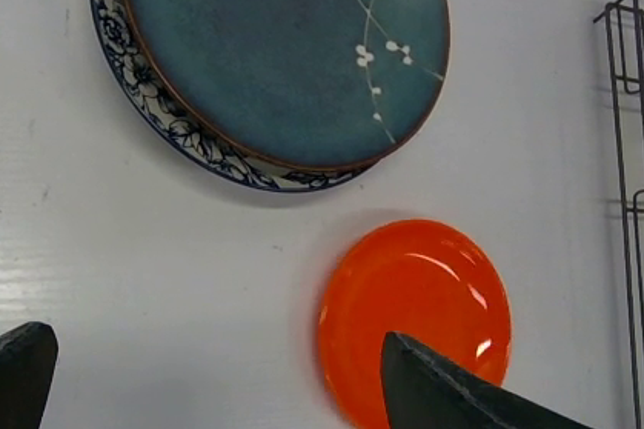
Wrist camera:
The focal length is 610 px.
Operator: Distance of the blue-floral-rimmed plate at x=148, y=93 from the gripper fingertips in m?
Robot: Close to 0.211 metres.
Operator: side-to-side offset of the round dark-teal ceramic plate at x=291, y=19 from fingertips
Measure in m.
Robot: Maybe 0.036 metres right.
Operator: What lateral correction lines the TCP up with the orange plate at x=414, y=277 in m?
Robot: 0.123 metres right or so.
